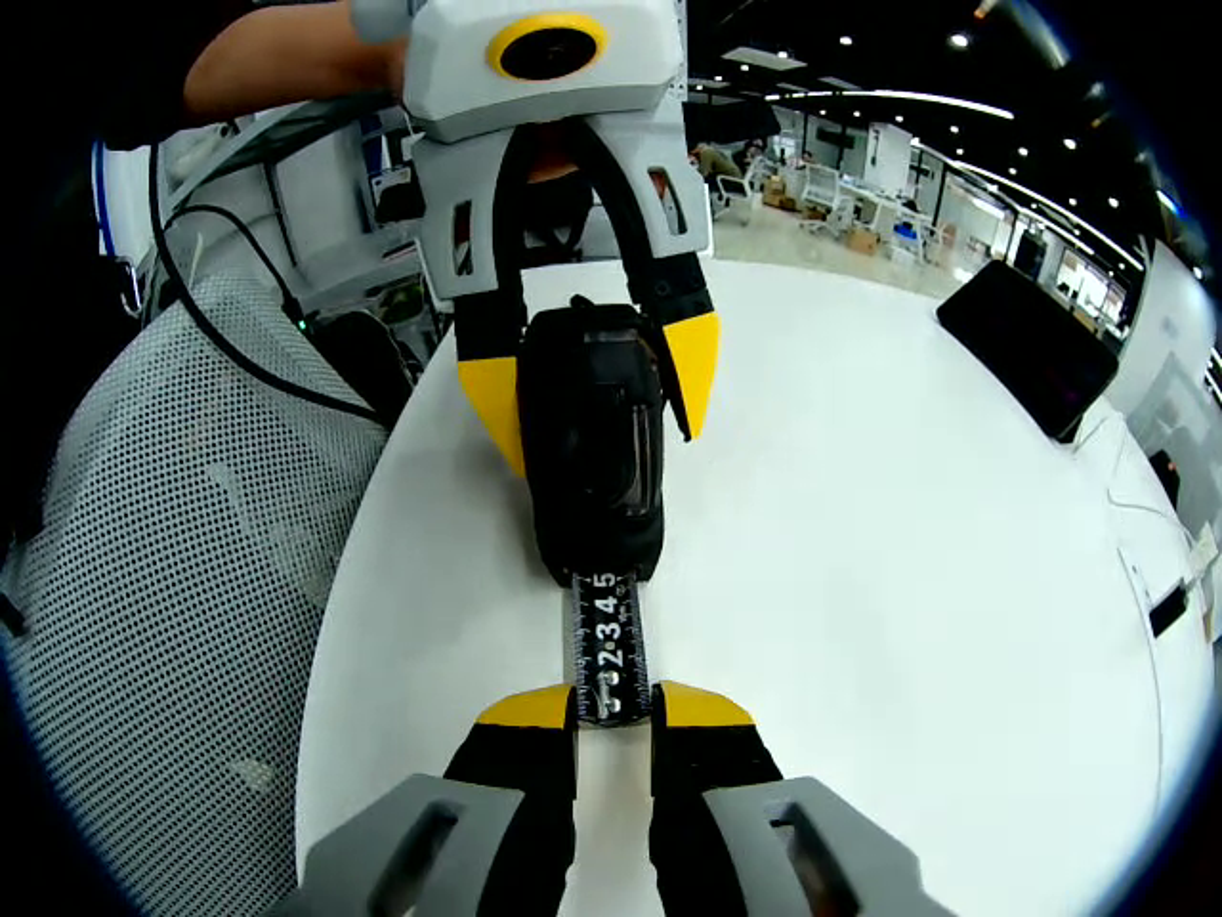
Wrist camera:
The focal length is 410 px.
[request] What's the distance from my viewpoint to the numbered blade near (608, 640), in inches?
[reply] I'd estimate 5.0in.
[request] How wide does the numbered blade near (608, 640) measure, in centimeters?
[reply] I'd put it at 2.2cm.
